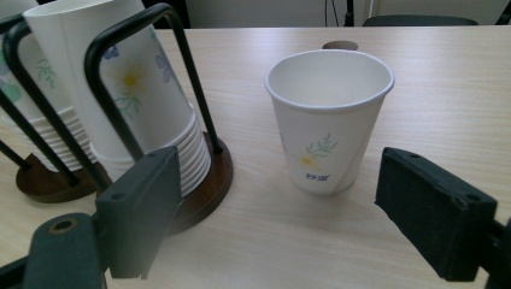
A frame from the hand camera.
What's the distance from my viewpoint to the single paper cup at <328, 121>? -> 13.5 centimeters
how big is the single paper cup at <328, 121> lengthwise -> 9.4 centimeters
